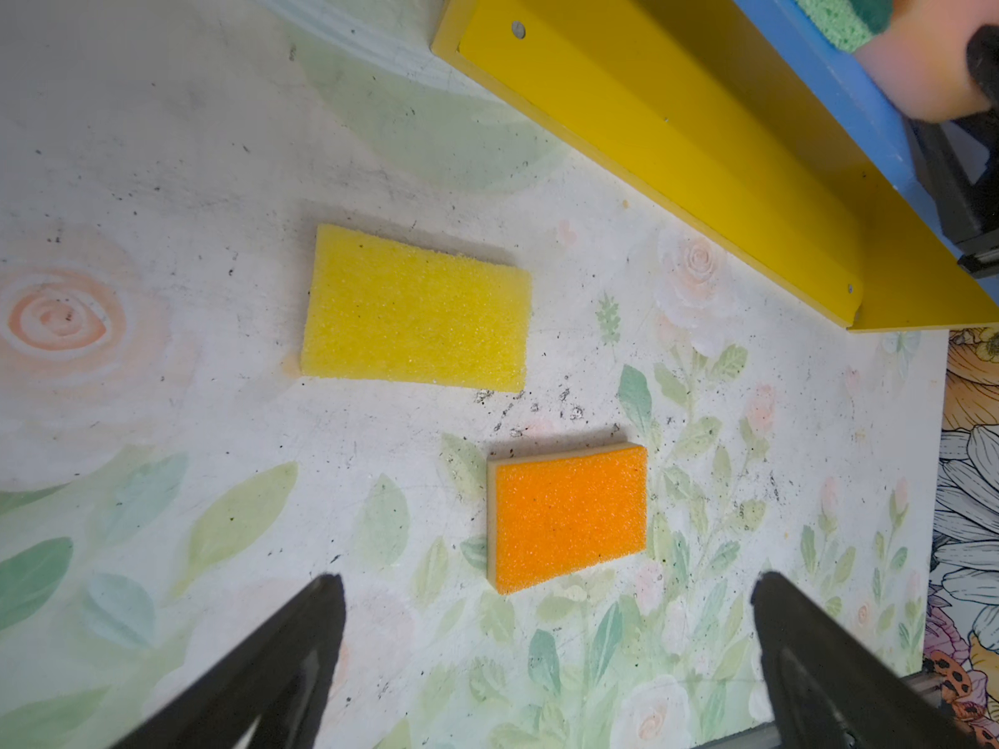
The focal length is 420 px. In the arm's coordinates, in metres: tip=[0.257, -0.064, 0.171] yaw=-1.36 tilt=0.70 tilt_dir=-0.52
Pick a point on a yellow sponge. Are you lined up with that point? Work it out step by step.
Yellow sponge: at (414, 316)
Going straight down, the gripper lands at: (402, 468)
Error right in the image ≈ 0.001 m
Error up in the image ≈ 0.077 m
Image right, in the arm's axes = (cos(yaw), sin(yaw)) = (cos(-1.36), sin(-1.36)) = (0.209, -0.978)
Image up, in the arm's axes = (-sin(yaw), cos(yaw)) = (0.978, 0.209)
Move = error right * image right + error up * image up = 0.001 * (0.209, -0.978) + 0.077 * (0.978, 0.209) = (0.076, 0.015) m
Target = tip + move = (0.257, -0.064) + (0.076, 0.015) = (0.333, -0.049) m
Length of the move = sqrt(0.076^2 + 0.015^2) = 0.077 m
Lined up (within 0.02 m)? 0.077 >= 0.02, so no
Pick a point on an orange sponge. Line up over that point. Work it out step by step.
Orange sponge: at (568, 500)
Going straight down, the gripper lands at: (402, 468)
Error right in the image ≈ 0.099 m
Error up in the image ≈ -0.026 m
Image right, in the arm's axes = (cos(yaw), sin(yaw)) = (cos(-1.36), sin(-1.36)) = (0.209, -0.978)
Image up, in the arm's axes = (-sin(yaw), cos(yaw)) = (0.978, 0.209)
Move = error right * image right + error up * image up = 0.099 * (0.209, -0.978) + (-0.026) * (0.978, 0.209) = (-0.005, -0.102) m
Target = tip + move = (0.257, -0.064) + (-0.005, -0.102) = (0.252, -0.166) m
Length of the move = sqrt((-0.005)^2 + (-0.102)^2) = 0.102 m
Already lined up (within 0.02 m)? 0.102 >= 0.02, so no
